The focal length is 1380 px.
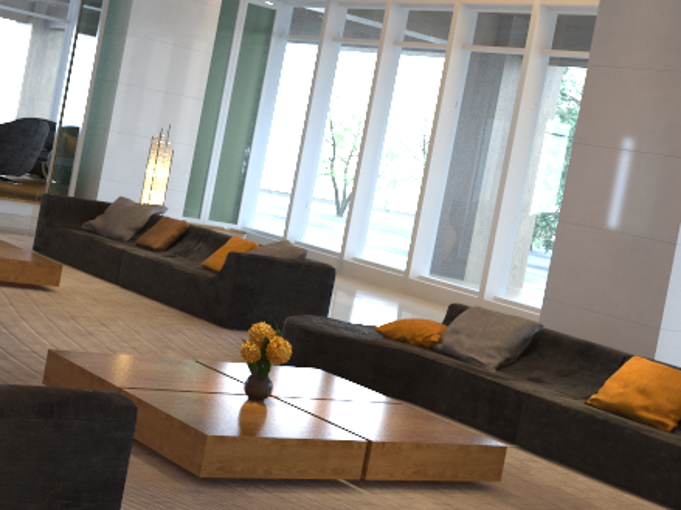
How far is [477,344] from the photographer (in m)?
8.43

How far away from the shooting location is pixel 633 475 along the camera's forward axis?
6853 mm

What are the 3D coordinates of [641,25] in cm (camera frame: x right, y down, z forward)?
(229, -175, 1032)

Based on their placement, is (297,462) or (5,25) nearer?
(297,462)

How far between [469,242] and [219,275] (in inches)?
232

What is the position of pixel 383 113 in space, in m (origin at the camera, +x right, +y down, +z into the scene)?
(0.55, -1.79, 17.35)

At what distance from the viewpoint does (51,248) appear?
42.2 ft

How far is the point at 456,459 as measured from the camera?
6.22 metres

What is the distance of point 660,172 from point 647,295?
906 millimetres

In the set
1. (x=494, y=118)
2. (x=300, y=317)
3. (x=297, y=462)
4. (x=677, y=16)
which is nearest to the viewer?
(x=297, y=462)

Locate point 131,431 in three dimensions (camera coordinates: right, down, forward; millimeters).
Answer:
(-603, 510, 4028)

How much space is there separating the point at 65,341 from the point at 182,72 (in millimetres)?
10099

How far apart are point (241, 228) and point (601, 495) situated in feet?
43.6

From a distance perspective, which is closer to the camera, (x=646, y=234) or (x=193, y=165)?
(x=646, y=234)

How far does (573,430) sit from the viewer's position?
722cm

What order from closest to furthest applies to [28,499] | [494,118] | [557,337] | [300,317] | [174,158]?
[28,499] < [557,337] < [300,317] < [494,118] < [174,158]

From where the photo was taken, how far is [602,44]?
10632 mm

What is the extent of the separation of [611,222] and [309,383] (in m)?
4.00

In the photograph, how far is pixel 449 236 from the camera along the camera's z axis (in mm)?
16057

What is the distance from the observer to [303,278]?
414 inches

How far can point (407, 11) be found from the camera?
678 inches

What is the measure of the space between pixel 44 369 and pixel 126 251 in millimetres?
4338

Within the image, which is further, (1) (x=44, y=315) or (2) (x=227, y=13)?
(2) (x=227, y=13)
